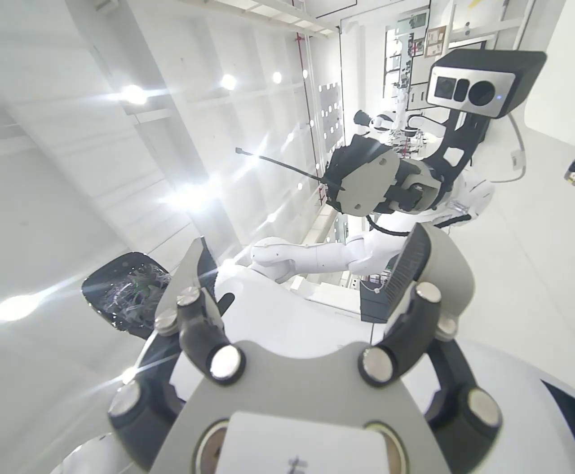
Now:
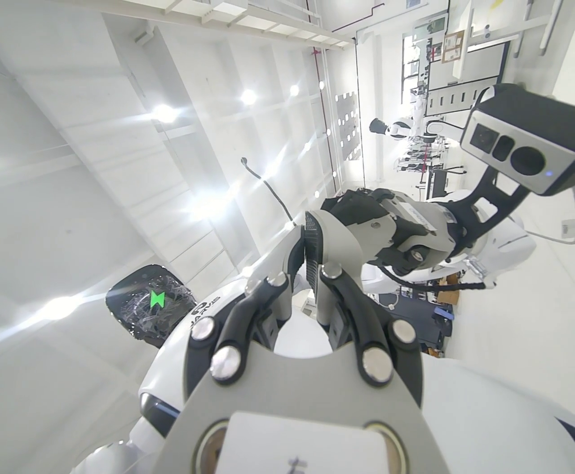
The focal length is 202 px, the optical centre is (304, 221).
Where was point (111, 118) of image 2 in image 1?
[72, 97]
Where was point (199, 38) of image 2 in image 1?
[173, 13]
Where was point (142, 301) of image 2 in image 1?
[123, 290]
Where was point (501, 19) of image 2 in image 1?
[479, 18]
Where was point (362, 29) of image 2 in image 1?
[346, 18]
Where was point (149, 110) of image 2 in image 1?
[116, 90]
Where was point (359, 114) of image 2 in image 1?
[342, 106]
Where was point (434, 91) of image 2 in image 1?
[416, 86]
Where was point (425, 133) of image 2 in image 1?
[406, 126]
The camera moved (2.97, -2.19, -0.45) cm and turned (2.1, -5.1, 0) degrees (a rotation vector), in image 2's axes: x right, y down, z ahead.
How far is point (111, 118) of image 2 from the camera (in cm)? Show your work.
Same point in image 1: (72, 97)
Lens distortion: small
Corrected for the turn = (72, 97) rotated by (-2.1, 5.1, 0) degrees = (114, 117)
Disparity in x = 114 - 111 = 3 px, too small to triangulate
Depth by eye ≈ 378.5 cm
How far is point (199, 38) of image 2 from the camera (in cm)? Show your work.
Same point in image 1: (173, 13)
Lens distortion: small
Corrected for the turn = (173, 13) rotated by (-2.1, 5.1, 0) degrees = (201, 37)
Disparity in x = 201 - 199 = 2 px, too small to triangulate
Depth by eye ≈ 436.6 cm
